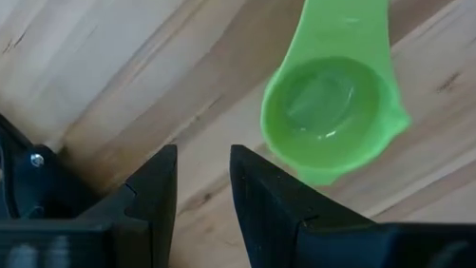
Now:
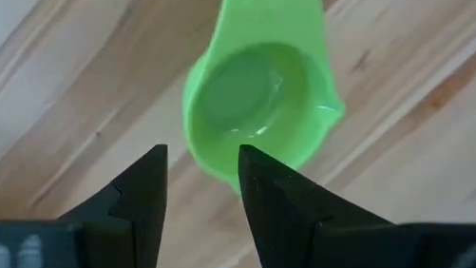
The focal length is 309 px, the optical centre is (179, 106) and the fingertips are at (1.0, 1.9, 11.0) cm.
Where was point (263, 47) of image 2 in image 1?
[334, 61]
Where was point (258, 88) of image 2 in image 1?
[333, 96]
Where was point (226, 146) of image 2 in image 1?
[300, 142]
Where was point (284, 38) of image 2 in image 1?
[352, 54]
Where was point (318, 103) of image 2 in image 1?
[385, 113]
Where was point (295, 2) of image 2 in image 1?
[363, 25]
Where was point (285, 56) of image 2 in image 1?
[356, 69]
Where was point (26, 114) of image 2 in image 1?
[151, 93]
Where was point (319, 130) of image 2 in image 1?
[382, 137]
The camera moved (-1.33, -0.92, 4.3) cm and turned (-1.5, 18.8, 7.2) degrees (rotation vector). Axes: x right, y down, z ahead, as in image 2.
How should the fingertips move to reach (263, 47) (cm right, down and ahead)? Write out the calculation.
Match in image 1: (334, 61)
Lens distortion: small
With the camera's turn undone = (334, 61) rotated by (1.5, -18.8, -7.2) degrees = (216, 46)
Shift in x = 216 - 263 = -47 px
Pixels from centre = 216 - 179 = 37 px
Depth = (focal length * move right - pixels from centre * move ahead) / shift = (309 * (-1.33) - 37 * 4.3) / (-47) = (-410.97 - 159.1) / (-47) = -570.07 / (-47) = 12.1 cm
Right of the camera = (x - centre x) * depth / focal length = (263 - 179) * 12.1 / 309 = 3.3 cm
Down from the camera = (y - centre y) * depth / focal length = (47 - 106) * 12.1 / 309 = -2.3 cm
Offset = (right, down, depth) - fingertips = (3.3, -2.3, 12.1) - (1.0, 1.9, 11.0) = (2.3, -4.2, 1.1) cm
Between the fingers? no
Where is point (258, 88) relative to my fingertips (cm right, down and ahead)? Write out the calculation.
Match in image 1: (333, 96)
Lens distortion: small
With the camera's turn undone = (333, 96) rotated by (1.5, -18.8, -7.2) degrees = (218, 78)
Shift in x = 218 - 258 = -40 px
Pixels from centre = 218 - 179 = 39 px
Depth = (focal length * move right - pixels from centre * move ahead) / shift = (309 * (-1.33) - 39 * 4.3) / (-40) = (-410.97 - 167.7) / (-40) = -578.67 / (-40) = 14.5 cm
Right of the camera = (x - centre x) * depth / focal length = (258 - 179) * 14.5 / 309 = 3.7 cm
Down from the camera = (y - centre y) * depth / focal length = (88 - 106) * 14.5 / 309 = -0.8 cm
Offset = (right, down, depth) - fingertips = (3.7, -0.8, 14.5) - (1.0, 1.9, 11.0) = (2.7, -2.7, 3.5) cm
Between the fingers? no
